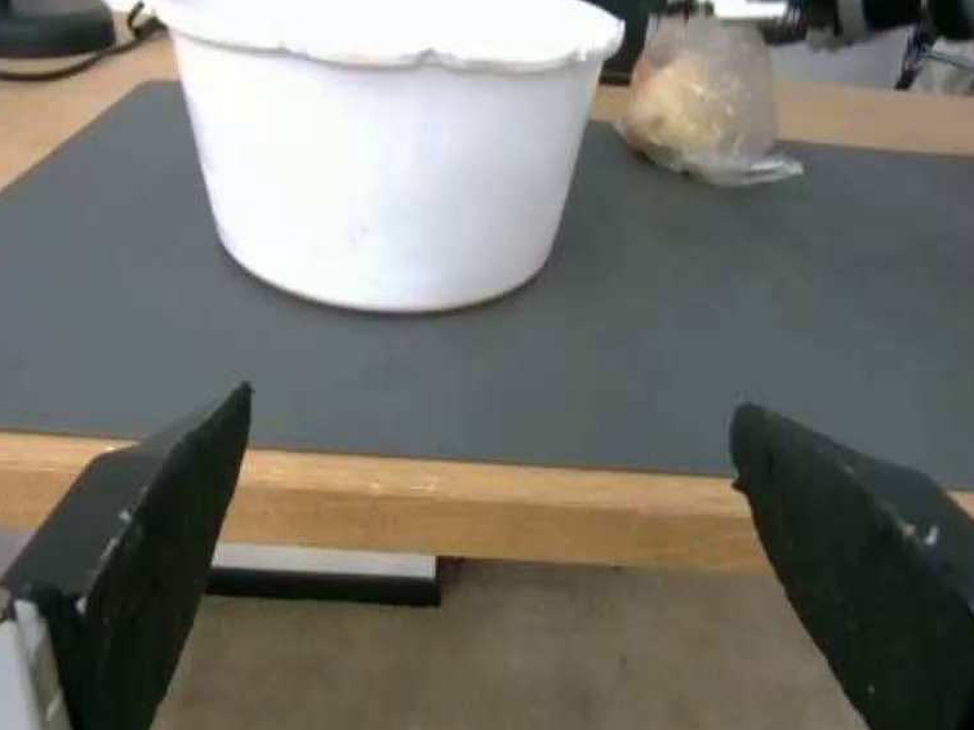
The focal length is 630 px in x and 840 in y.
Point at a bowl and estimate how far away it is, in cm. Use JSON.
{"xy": [390, 139], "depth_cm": 24.1}
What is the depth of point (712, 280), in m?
0.34
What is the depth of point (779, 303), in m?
0.33
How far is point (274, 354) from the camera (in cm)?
26.1
